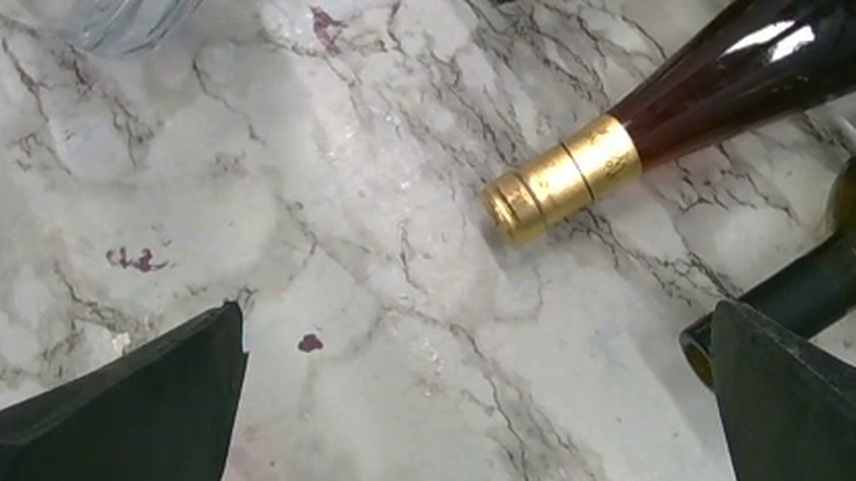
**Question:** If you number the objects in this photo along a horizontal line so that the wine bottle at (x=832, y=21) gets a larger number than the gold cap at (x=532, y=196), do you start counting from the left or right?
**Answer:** left

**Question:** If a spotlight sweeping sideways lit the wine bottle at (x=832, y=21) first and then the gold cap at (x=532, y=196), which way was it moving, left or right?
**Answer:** left

